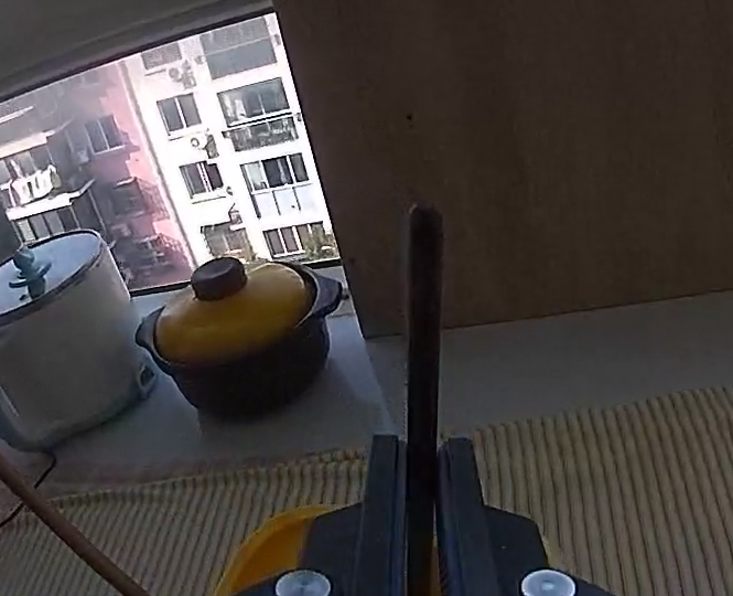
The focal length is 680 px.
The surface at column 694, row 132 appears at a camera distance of 49.5 cm.
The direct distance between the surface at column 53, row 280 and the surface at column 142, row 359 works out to 12.3 cm.
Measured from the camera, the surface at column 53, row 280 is 57.7 cm away.
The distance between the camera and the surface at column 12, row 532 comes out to 50.1 cm.
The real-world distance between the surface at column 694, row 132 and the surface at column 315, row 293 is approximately 35.0 cm.
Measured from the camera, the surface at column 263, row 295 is 57.0 cm away.
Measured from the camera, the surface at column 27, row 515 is 51.6 cm away.
